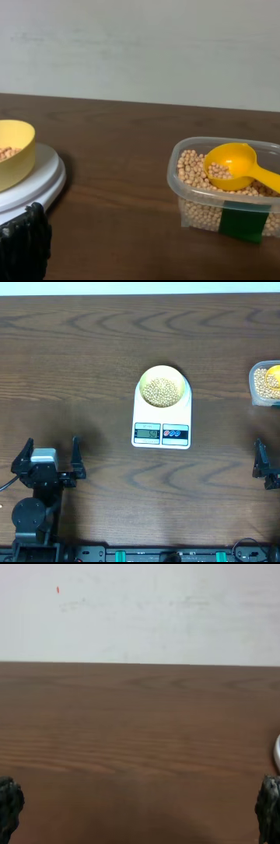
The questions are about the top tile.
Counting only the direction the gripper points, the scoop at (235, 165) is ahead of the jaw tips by 8.2 in.
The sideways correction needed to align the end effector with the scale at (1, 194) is 7.6 in left.
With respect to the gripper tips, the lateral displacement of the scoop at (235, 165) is 3.2 in right.
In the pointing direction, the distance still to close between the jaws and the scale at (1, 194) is 6.3 in.
